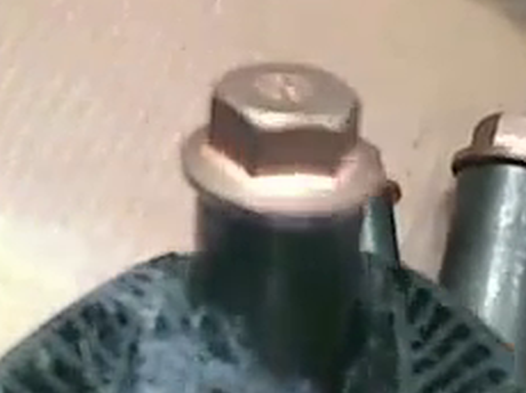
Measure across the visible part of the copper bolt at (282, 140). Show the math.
Physical size ≈ 1.5 cm
Edges: (282, 65), (282, 215)
Size in pixels = 215 − 65 = 150 px
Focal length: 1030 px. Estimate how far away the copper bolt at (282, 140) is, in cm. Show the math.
Distance = focal length × physical size / size in pixels = 1030 × 1.5 / 150 = 10.3 cm
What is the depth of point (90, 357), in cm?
10.2
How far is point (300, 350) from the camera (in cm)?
10.3
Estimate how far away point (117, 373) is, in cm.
10.1
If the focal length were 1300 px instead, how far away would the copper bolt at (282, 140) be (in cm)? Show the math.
Distance = focal length × physical size / size in pixels = 1300 × 1.5 / 150 = 13.0 cm
